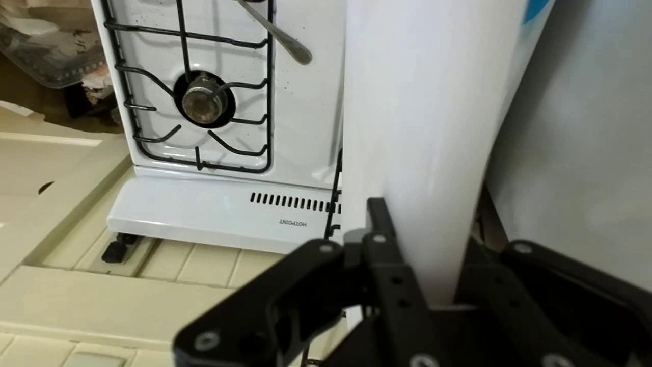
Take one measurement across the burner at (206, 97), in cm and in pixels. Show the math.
Real span ≈ 8.6 cm
Edges: (185, 118), (223, 81)
Span in the image = √((223 − 185)² + (118 − 81)²) = 53 px
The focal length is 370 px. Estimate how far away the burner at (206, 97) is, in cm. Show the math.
Depth = focal length × real span ÷ span in the image = 370 × 8.6 ÷ 53 = 60.0 cm
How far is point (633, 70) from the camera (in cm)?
39.1
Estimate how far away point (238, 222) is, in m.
0.622
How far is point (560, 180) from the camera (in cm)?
49.0
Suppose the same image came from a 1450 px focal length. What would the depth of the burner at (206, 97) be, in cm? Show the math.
Depth = focal length × real span ÷ span in the image = 1450 × 8.6 ÷ 53 = 235.3 cm
